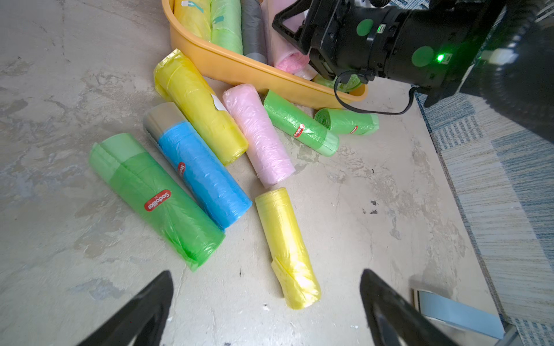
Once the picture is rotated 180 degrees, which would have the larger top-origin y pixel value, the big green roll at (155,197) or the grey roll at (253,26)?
The grey roll
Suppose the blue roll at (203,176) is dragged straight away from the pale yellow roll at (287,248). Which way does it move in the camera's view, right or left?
Left
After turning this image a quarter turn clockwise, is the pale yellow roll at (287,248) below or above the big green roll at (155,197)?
Below
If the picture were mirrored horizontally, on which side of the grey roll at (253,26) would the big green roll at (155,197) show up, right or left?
Right
